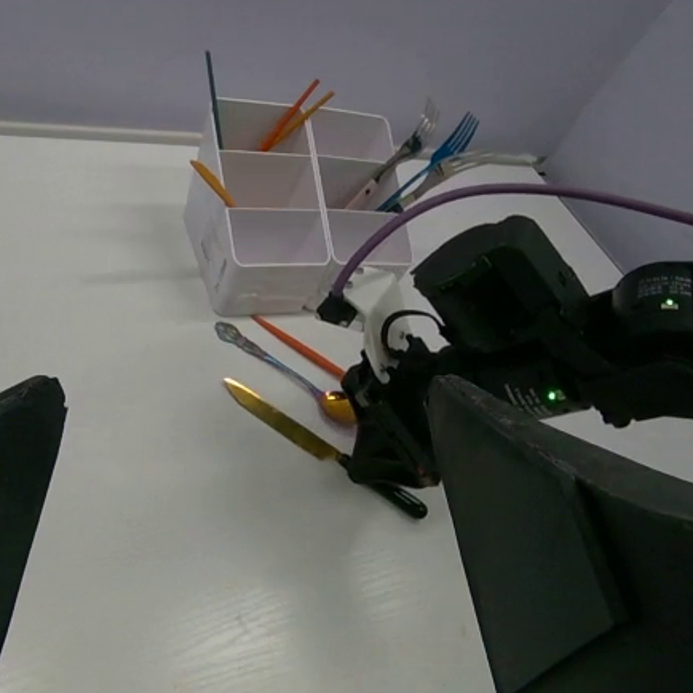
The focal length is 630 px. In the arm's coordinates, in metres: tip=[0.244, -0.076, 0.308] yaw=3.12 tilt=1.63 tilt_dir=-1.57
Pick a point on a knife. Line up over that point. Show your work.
Knife: pixel (248, 398)
Spot straight below the gripper: (102, 678)
Offset right in the image ≈ 0.083 m
Offset up in the image ≈ 0.214 m
Image right, in the arm's axes = (cos(yaw), sin(yaw)) = (cos(3.12), sin(3.12)) = (-1.000, 0.022)
Image up, in the arm's axes = (-sin(yaw), cos(yaw)) = (-0.022, -1.000)
Move = offset right * image right + offset up * image up = 0.083 * (-1.000, 0.022) + 0.214 * (-0.022, -1.000) = (-0.088, -0.212) m
Target = tip + move = (0.244, -0.076) + (-0.088, -0.212) = (0.156, -0.288) m
Distance to move = sqrt((-0.088)^2 + (-0.212)^2) = 0.230 m
Lined up to begin with (within 0.02 m)? 0.230 >= 0.02, so no
